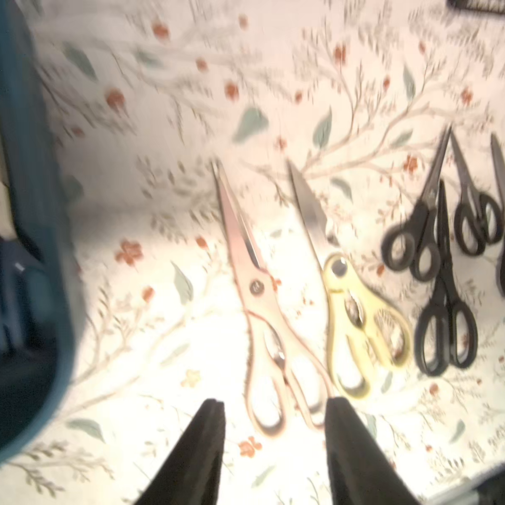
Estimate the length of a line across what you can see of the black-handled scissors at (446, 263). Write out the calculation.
Actual size ~ 15.2 cm
Opposite edges: (446, 198), (446, 368)
Apparent size = 368 - 198 = 170 px
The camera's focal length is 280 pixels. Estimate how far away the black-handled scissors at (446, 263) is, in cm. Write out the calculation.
Depth = focal length * actual size / apparent size = 280 * 15.2 / 170 = 25.0 cm
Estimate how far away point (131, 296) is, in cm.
19.3
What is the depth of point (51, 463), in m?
0.18
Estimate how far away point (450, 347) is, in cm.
27.4
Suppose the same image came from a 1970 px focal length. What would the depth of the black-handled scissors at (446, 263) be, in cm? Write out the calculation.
Depth = focal length * actual size / apparent size = 1970 * 15.2 / 170 = 176.1 cm
